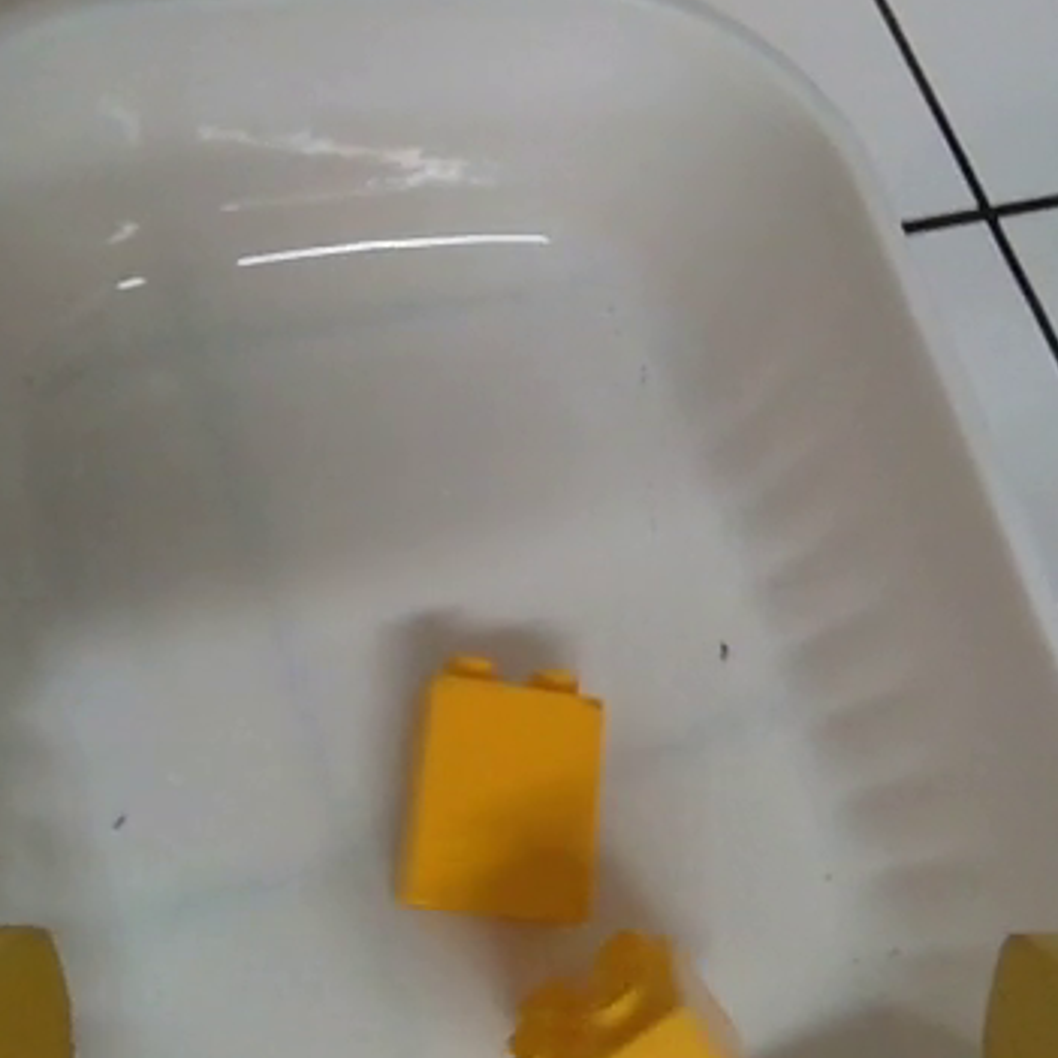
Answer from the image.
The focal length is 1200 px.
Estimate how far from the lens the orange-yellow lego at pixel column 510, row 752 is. ~0.204 m.
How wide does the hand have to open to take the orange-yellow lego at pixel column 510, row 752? ~0.031 m.
